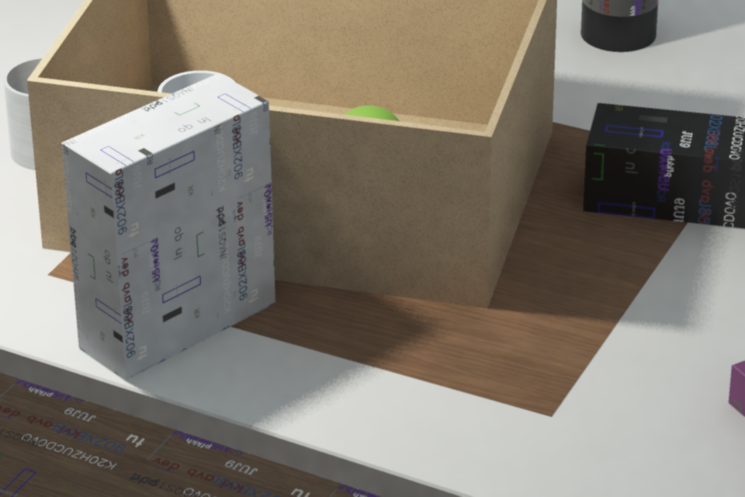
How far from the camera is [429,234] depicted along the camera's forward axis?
7.160 ft

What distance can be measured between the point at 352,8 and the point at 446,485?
584mm

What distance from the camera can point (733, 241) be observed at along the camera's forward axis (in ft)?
7.524

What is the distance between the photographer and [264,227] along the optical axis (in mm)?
2166

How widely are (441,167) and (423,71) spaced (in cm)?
31.6

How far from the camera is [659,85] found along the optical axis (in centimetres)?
252.3

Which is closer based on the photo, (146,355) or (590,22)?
(146,355)

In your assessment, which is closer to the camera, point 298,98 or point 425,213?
point 425,213

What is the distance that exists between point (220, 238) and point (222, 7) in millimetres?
392

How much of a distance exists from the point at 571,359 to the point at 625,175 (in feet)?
0.752

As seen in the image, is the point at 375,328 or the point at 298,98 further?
the point at 298,98

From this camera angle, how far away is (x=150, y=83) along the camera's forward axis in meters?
2.520

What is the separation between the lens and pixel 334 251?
7.268ft

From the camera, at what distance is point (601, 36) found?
2576 millimetres

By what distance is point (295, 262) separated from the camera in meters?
2.232

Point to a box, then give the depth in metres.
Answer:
[170, 224], 2.085 metres

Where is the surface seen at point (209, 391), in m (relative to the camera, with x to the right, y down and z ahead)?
(-0.132, 0.116, 2.113)

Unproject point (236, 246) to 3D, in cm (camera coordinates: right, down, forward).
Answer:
(-11.3, -0.2, 215.2)
